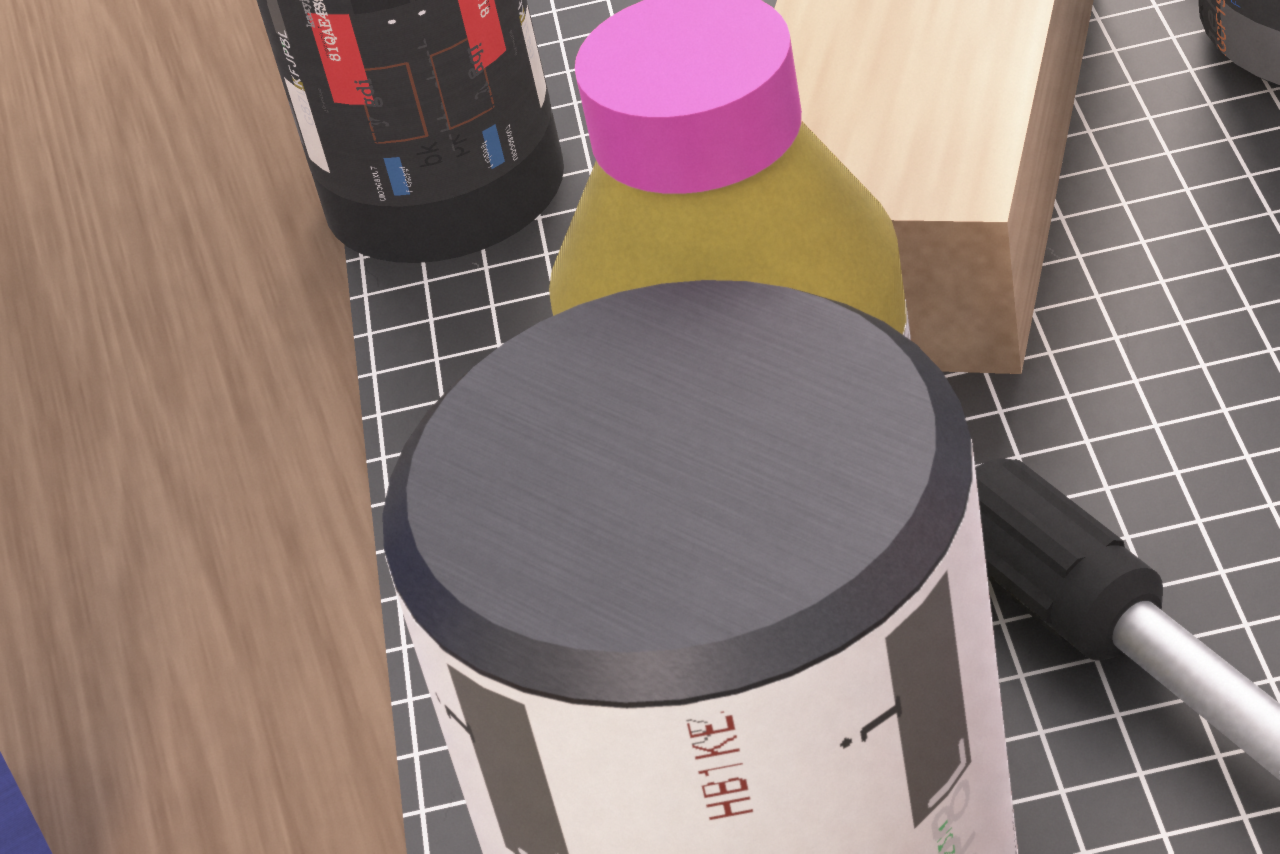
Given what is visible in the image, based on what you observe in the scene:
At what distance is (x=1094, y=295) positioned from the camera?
1.632ft

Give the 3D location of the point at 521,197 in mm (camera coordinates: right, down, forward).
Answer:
(-24, -47, 539)

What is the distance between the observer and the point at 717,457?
1.049ft

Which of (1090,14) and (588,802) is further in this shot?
(1090,14)

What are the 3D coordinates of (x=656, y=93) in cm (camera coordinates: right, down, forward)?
(0.2, -4.5, 35.3)

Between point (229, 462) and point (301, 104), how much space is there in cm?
7.5

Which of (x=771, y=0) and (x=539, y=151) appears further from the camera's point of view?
(x=771, y=0)

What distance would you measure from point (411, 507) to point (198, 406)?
8.11 inches

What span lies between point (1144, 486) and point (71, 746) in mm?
193

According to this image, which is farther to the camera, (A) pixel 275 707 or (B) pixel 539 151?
(B) pixel 539 151

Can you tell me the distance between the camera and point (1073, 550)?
424 mm

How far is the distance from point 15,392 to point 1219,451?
0.789ft

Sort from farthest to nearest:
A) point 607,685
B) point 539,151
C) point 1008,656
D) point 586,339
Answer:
point 539,151
point 1008,656
point 586,339
point 607,685

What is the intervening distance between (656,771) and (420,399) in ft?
0.695

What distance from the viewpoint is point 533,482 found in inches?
12.67

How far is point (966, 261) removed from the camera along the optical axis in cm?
46.9

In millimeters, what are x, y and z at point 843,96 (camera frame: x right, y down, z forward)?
(39, -63, 496)

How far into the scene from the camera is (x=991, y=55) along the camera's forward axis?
498 mm

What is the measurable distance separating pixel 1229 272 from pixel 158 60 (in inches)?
10.29

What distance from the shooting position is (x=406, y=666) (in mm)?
456

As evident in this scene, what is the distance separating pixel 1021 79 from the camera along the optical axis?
49.1 centimetres

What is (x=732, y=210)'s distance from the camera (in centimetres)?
36.0

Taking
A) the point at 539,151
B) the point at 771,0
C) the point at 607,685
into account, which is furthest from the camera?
the point at 771,0
